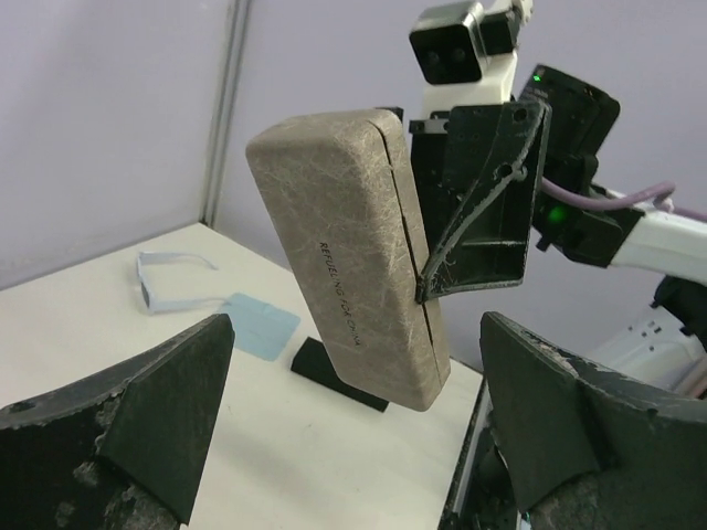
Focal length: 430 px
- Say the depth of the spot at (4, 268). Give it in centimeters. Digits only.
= 64.4
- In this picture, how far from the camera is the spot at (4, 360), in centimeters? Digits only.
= 53.9
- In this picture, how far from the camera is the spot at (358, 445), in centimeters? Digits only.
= 59.7
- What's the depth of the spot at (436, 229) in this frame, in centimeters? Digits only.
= 27.6
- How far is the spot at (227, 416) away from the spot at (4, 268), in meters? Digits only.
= 0.417
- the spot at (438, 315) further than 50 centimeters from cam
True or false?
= False
